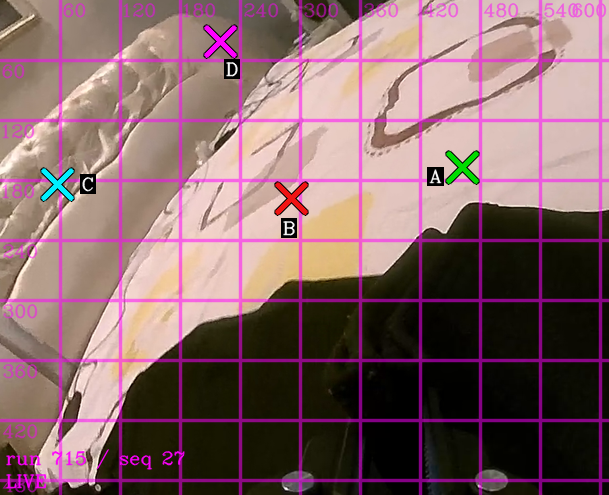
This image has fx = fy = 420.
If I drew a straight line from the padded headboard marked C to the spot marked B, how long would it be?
0.927 meters.
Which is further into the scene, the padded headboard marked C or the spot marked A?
The padded headboard marked C.
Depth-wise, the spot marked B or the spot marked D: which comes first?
The spot marked B.
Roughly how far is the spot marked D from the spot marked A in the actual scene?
1.685 meters.
